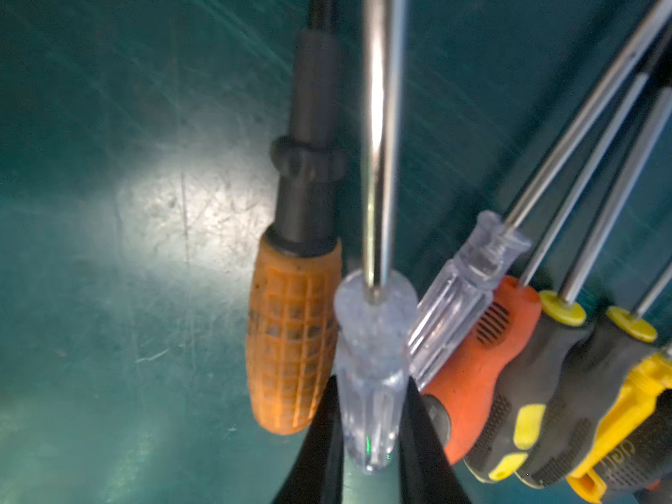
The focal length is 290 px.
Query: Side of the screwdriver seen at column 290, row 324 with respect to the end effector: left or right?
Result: To center on the screwdriver seen at column 290, row 324, the arm must translate left.
